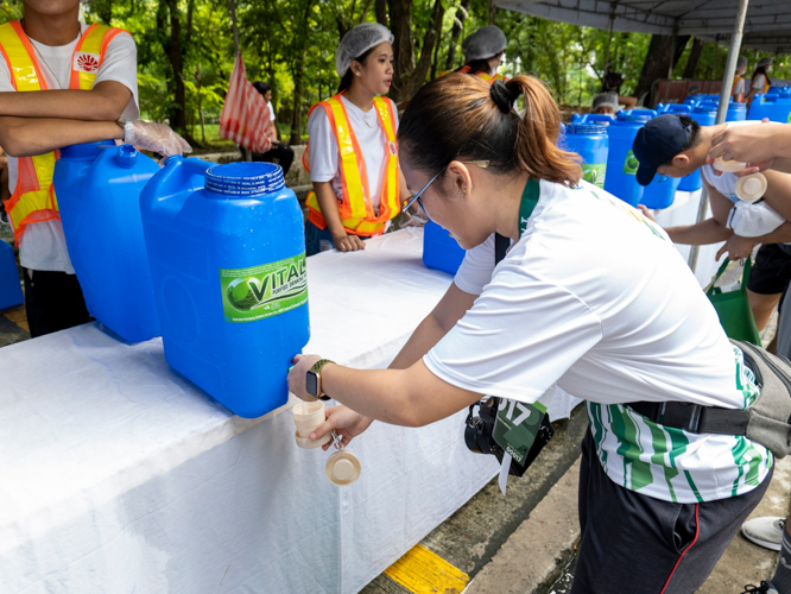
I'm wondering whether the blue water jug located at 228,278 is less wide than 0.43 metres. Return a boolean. True
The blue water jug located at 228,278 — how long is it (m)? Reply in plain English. Judging from the image, the blue water jug located at 228,278 is about 0.43 metres long.
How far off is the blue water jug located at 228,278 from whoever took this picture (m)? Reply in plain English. As far as I can tell, the blue water jug located at 228,278 is 1.13 metres from the camera.
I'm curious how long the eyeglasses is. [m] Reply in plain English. Physically, the eyeglasses are about 0.17 metres in length.
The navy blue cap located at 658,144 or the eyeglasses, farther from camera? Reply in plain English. From the camera's viewpoint, the farther of the navy blue cap located at 658,144 and the eyeglasses is the navy blue cap.
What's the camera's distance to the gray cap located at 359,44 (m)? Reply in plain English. From the lens, the gray cap located at 359,44 is about 2.30 metres away.
